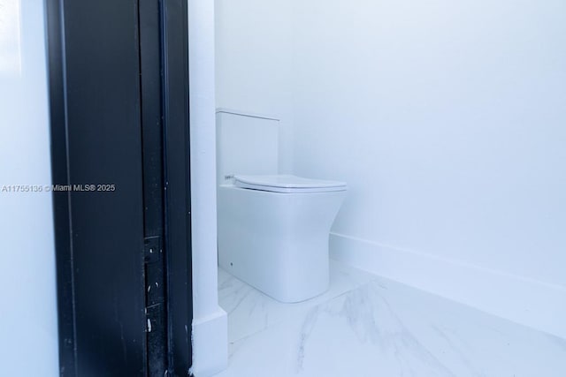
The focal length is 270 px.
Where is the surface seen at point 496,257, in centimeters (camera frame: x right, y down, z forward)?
(77, 25, 97)

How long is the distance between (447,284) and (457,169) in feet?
1.52

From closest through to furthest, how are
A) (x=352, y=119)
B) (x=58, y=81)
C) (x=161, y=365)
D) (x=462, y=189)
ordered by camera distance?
(x=58, y=81) → (x=161, y=365) → (x=462, y=189) → (x=352, y=119)

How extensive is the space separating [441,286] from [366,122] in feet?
2.68

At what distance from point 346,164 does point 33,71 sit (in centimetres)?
129

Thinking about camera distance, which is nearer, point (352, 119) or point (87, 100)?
point (87, 100)

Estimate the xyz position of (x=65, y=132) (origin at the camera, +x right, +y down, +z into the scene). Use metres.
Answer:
(-0.35, -0.09, 0.43)

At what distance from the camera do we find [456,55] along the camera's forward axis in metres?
1.06

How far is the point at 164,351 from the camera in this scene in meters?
0.57

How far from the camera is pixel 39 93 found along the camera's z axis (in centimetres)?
43

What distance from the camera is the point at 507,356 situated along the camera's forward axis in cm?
76

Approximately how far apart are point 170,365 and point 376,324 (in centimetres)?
65

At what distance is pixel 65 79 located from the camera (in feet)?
1.42

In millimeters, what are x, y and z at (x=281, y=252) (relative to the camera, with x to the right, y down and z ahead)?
(-5, 252, 1051)

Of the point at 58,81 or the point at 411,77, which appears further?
the point at 411,77

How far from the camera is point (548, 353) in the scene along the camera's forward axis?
0.77 meters

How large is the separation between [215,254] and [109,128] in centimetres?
36

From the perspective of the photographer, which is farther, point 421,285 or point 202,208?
point 421,285

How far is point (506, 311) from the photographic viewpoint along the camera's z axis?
942mm

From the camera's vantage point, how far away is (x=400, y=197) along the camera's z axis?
125 cm

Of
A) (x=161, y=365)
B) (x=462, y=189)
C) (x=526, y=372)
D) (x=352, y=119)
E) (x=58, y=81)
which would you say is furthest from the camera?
(x=352, y=119)

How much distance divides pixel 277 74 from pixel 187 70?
4.14ft

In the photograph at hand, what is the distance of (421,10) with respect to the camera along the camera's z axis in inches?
45.6
